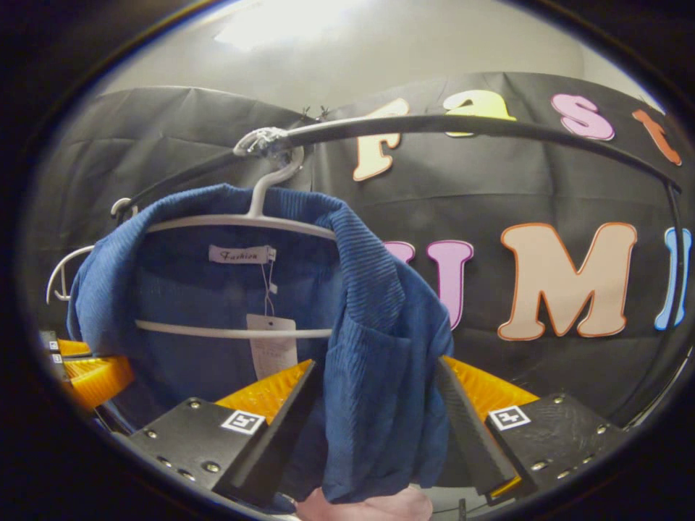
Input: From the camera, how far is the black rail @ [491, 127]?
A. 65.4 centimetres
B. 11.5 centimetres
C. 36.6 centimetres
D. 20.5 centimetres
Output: B.
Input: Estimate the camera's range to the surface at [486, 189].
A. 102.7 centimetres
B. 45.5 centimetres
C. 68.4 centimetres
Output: B.
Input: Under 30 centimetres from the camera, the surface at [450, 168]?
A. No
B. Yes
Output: A.
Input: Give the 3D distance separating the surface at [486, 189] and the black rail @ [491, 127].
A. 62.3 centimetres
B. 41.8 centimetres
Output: B.
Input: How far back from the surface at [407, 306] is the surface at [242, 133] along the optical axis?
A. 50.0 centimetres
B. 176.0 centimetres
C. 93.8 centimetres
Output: A.
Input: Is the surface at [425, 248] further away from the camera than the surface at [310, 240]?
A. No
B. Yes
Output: B.
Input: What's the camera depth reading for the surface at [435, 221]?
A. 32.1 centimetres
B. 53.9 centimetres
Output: B.
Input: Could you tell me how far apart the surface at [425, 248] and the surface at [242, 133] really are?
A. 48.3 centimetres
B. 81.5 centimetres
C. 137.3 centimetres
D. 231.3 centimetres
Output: B.
